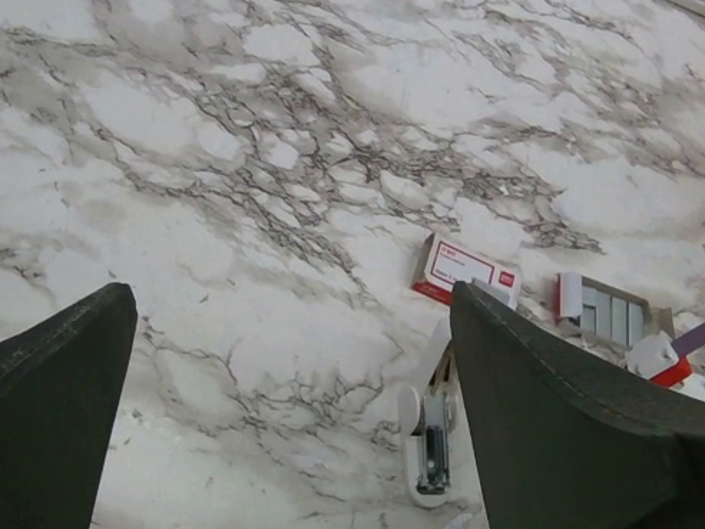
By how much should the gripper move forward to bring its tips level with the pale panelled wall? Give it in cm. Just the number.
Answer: no pale panelled wall in this image
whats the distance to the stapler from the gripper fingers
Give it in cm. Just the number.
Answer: 24.0
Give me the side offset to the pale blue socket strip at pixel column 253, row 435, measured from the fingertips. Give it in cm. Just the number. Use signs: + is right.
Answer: not in view
